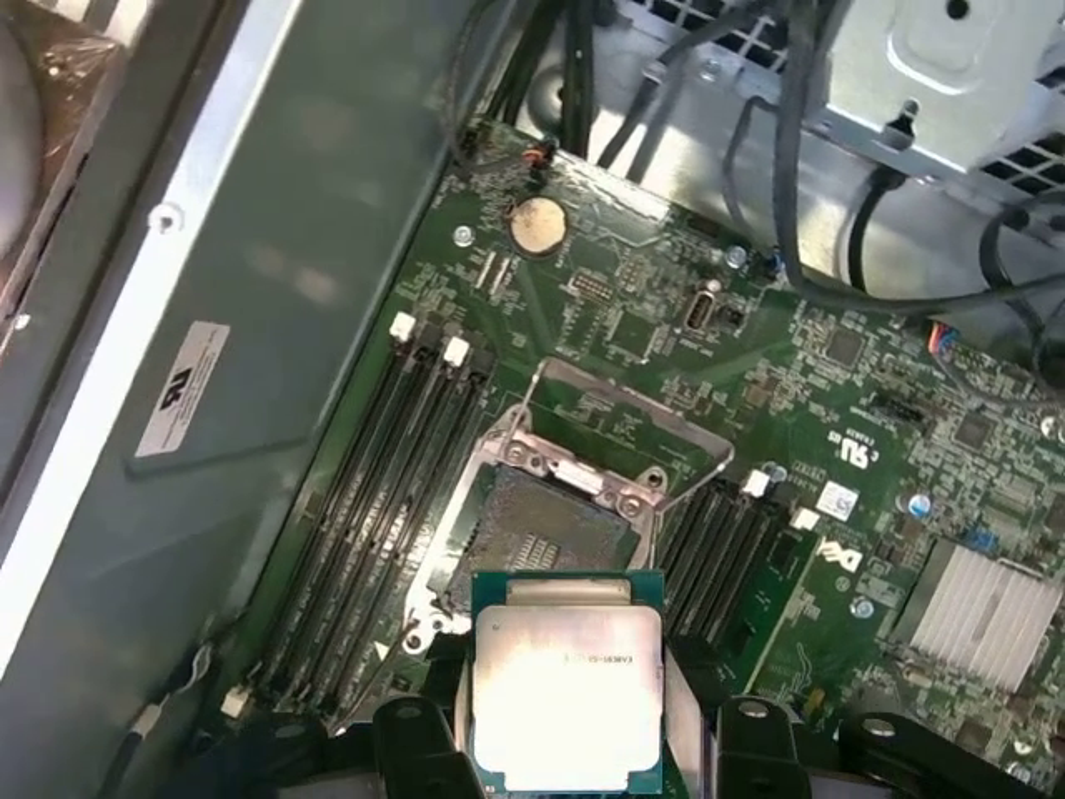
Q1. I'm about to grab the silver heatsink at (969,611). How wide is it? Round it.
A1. 0.05 m

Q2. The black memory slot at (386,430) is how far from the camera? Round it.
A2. 0.24 m

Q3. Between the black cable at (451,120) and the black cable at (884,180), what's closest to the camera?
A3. the black cable at (451,120)

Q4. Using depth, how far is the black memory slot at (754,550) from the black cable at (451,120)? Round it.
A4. 0.19 m

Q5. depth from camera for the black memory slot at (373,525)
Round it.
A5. 0.24 m

